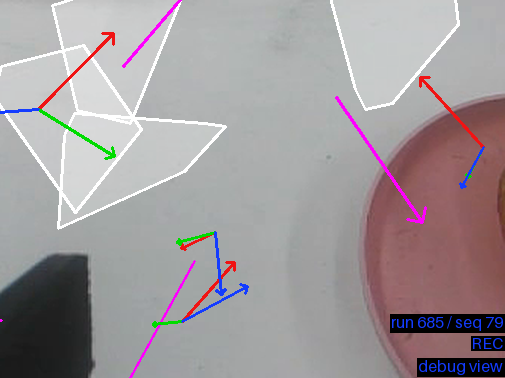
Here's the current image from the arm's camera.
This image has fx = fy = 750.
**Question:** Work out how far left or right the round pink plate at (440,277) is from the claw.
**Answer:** right: 7.5 cm

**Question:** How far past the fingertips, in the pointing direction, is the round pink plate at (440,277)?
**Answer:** 22.9 cm

